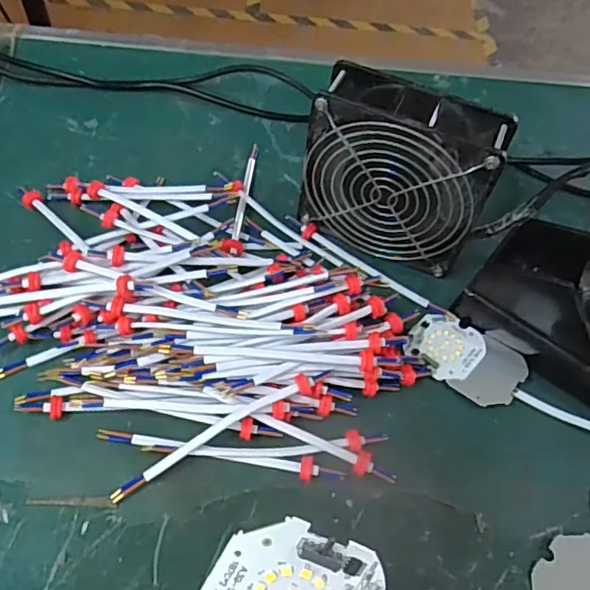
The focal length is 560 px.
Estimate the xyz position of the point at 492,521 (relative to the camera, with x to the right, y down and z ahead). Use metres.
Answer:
(0.112, 0.128, 0.317)

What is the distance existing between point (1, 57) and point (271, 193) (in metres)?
0.289

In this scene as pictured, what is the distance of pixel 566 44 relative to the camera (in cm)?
203.6

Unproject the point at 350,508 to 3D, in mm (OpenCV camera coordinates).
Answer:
(31, 120, 315)

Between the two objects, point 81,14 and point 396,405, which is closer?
point 396,405

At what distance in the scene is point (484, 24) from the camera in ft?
6.389

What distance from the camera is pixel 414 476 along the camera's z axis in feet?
1.075

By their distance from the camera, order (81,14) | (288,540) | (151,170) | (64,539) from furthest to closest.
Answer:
(81,14), (151,170), (64,539), (288,540)

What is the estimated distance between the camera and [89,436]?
323 mm

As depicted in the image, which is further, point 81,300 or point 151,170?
point 151,170

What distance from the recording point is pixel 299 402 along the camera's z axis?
13.19 inches

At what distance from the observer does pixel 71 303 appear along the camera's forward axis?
35.1 centimetres

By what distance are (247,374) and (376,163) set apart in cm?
15.4

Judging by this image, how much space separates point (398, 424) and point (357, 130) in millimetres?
182

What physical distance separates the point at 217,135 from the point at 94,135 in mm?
101

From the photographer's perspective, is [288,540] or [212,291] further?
[212,291]

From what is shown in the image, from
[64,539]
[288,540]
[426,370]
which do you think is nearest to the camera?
[288,540]

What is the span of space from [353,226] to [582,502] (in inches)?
8.83

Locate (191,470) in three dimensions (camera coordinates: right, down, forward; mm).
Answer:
(-58, 99, 316)

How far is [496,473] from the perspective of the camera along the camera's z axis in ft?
1.089

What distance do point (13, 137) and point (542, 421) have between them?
17.68 inches

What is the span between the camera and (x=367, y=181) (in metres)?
0.364

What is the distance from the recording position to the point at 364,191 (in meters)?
0.371
